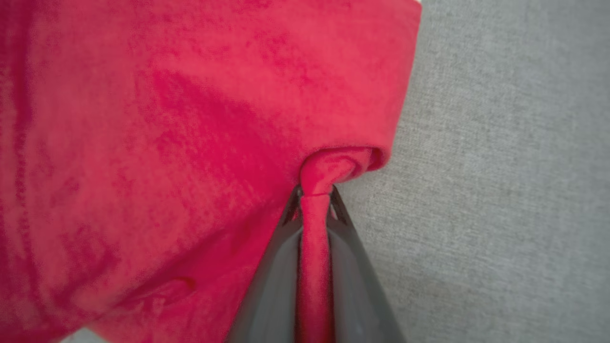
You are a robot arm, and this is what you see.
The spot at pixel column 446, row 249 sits 98 millimeters from the camera.
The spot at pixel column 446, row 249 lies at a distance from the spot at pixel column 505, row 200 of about 34 millimeters.
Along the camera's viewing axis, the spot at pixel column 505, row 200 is 100 millimeters out.
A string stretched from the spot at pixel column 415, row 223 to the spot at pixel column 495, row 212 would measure 36 millimeters.
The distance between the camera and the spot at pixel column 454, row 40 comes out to 116 millimeters.
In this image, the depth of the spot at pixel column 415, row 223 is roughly 100 millimeters.
